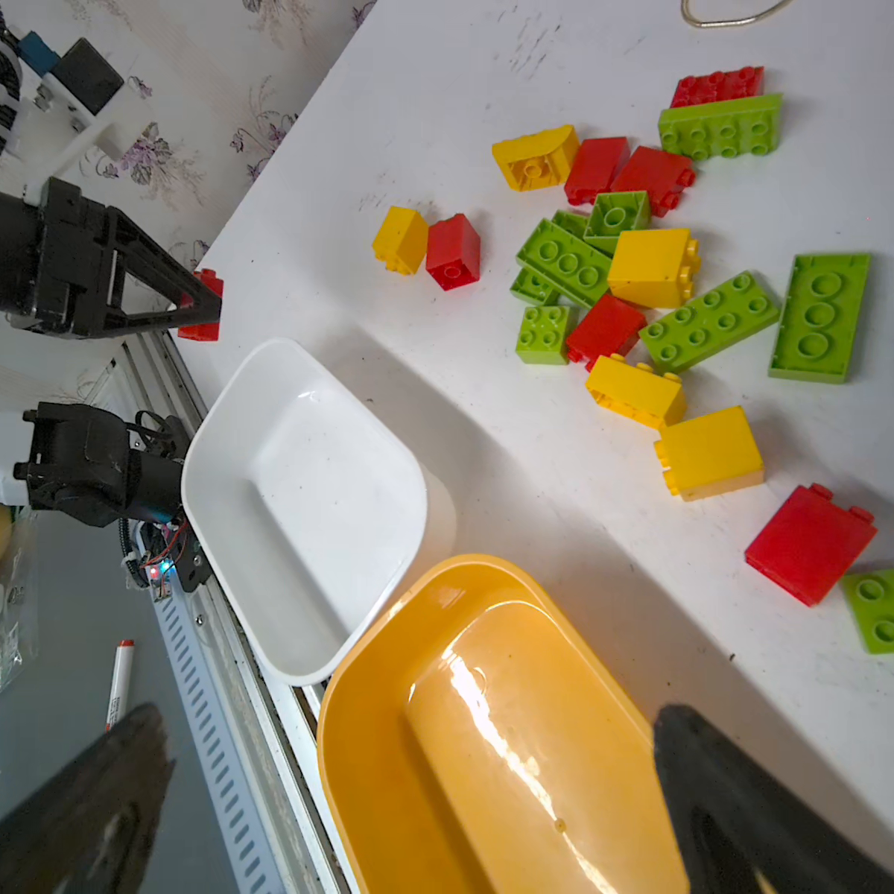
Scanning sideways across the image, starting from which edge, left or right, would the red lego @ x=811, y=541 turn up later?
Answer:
left
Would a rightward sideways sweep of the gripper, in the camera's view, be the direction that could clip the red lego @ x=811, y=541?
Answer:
yes
